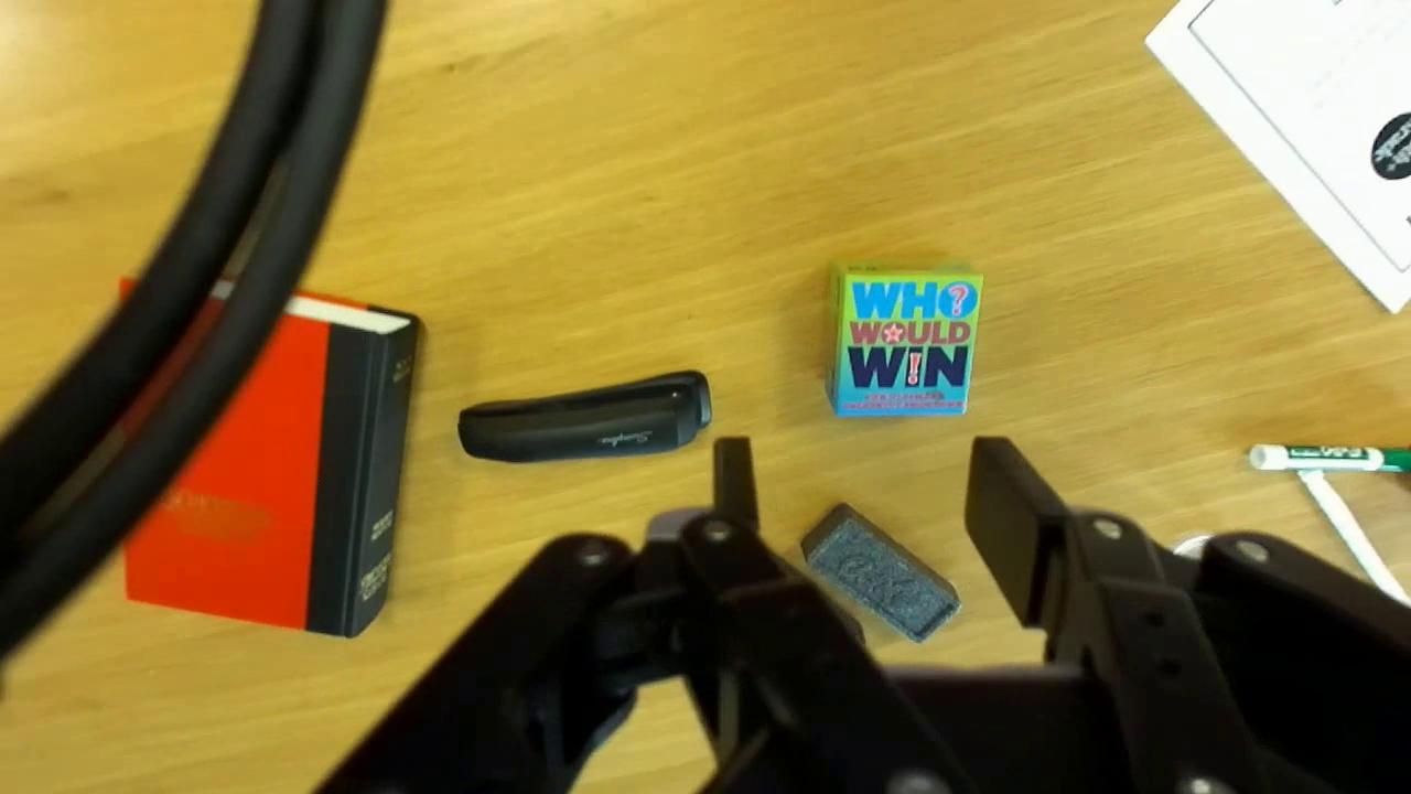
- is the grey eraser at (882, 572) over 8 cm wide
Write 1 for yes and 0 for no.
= 0
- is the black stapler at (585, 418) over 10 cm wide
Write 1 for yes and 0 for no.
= 0
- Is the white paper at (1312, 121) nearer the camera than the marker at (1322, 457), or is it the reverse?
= white paper
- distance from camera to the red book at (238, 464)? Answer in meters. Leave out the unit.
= 0.529
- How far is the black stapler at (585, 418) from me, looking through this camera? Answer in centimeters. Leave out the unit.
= 53.6
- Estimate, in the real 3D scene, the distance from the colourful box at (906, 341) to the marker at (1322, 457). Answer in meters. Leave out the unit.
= 0.354
